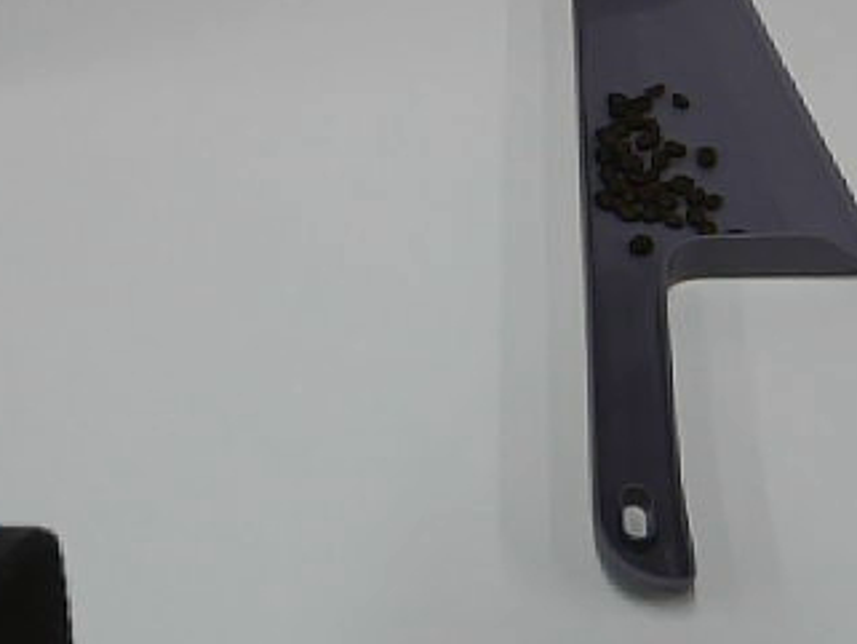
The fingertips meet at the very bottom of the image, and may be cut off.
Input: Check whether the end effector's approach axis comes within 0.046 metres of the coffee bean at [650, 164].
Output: No
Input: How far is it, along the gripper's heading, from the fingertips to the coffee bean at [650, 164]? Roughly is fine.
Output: Around 0.42 metres
